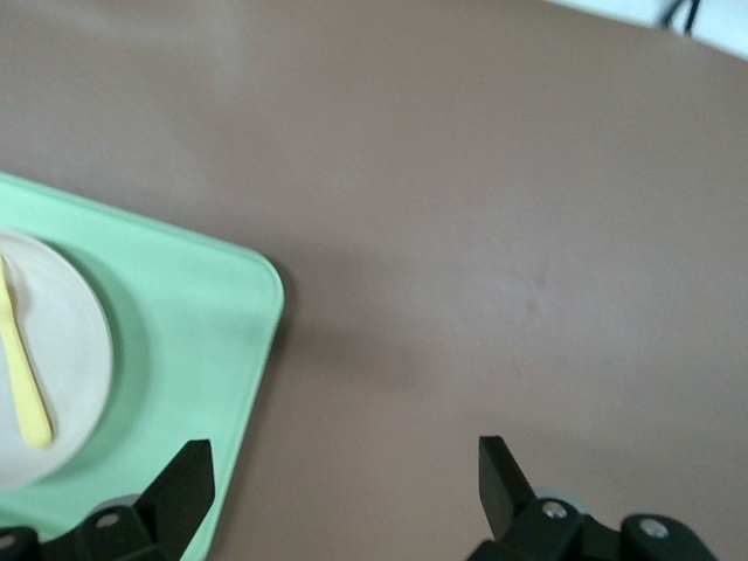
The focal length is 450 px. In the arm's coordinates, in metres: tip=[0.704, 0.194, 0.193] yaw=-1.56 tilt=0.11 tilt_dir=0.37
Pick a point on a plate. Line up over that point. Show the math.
Plate: pixel (61, 318)
Where the gripper would land: (370, 356)
Offset right in the image ≈ -0.245 m
Offset up in the image ≈ 0.033 m
Image right, in the arm's axes = (cos(yaw), sin(yaw)) = (cos(-1.56), sin(-1.56)) = (0.011, -1.000)
Image up, in the arm's axes = (-sin(yaw), cos(yaw)) = (1.000, 0.011)
Move = offset right · image right + offset up · image up = -0.245 · (0.011, -1.000) + 0.033 · (1.000, 0.011) = (0.030, 0.245) m
Goal = tip + move = (0.704, 0.194) + (0.030, 0.245) = (0.734, 0.439) m
Distance to move = √(0.030² + 0.245²) = 0.247 m
Already lined up (within 0.02 m)? 0.247 ≥ 0.02, so no
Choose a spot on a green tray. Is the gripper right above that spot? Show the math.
Green tray: pixel (193, 300)
Where the gripper would land: (370, 356)
Offset right in the image ≈ -0.139 m
Offset up in the image ≈ 0.045 m
Image right, in the arm's axes = (cos(yaw), sin(yaw)) = (cos(-1.56), sin(-1.56)) = (0.011, -1.000)
Image up, in the arm's axes = (-sin(yaw), cos(yaw)) = (1.000, 0.011)
Move = offset right · image right + offset up · image up = -0.139 · (0.011, -1.000) + 0.045 · (1.000, 0.011) = (0.043, 0.139) m
Goal = tip + move = (0.704, 0.194) + (0.043, 0.139) = (0.747, 0.333) m
Distance to move = √(0.043² + 0.139²) = 0.145 m
Lined up (within 0.02 m)? 0.145 ≥ 0.02, so no
